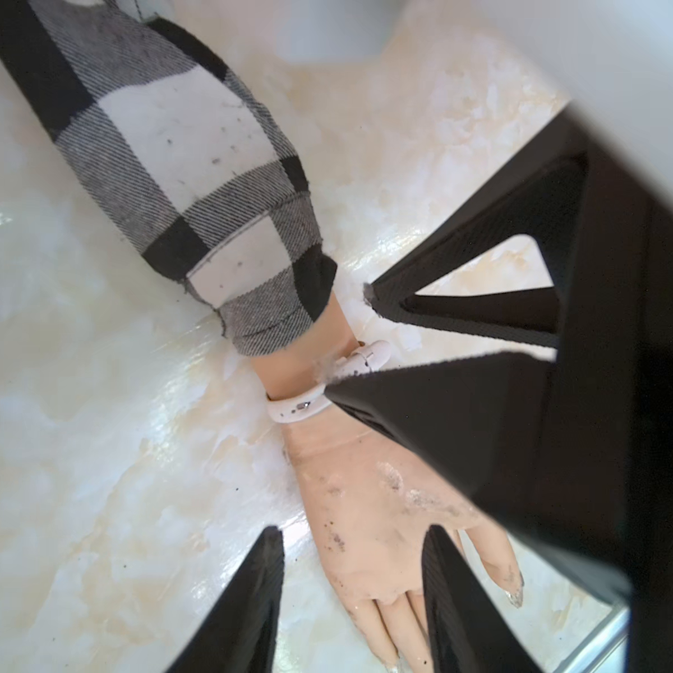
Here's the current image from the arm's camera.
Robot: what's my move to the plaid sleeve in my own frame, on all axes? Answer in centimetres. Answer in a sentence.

You'd move 5.6 cm to the left, 8.2 cm up and 6.6 cm forward.

